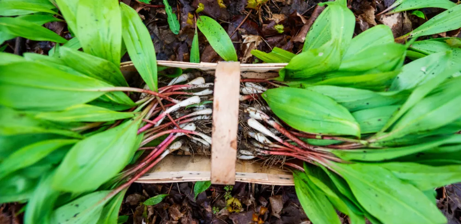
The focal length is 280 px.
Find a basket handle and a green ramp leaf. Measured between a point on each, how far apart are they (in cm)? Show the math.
Basket handle: at (225, 122), depth ≈ 51.9 cm
Green ramp leaf: at (83, 114), depth ≈ 48.4 cm
Offset across the image ≈ 24.6 cm
Depth offset = 51.9 − 48.4 = 3.5 cm
Straight-line distance = √(offset across the image² + depth offset²) = √(24.6² + 3.5²) = 24.8 cm
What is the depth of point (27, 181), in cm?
48.6
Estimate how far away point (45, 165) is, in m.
0.487
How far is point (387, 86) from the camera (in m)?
0.539
